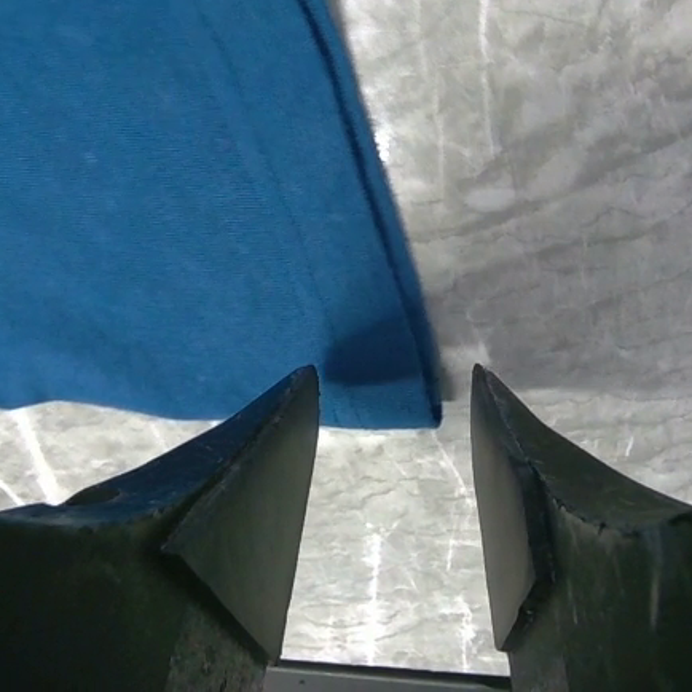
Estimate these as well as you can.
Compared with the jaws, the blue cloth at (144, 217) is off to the left.
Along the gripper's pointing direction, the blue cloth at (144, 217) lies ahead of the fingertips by 28 millimeters.
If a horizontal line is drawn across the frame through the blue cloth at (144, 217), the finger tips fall below it.
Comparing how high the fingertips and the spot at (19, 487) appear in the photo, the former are higher.
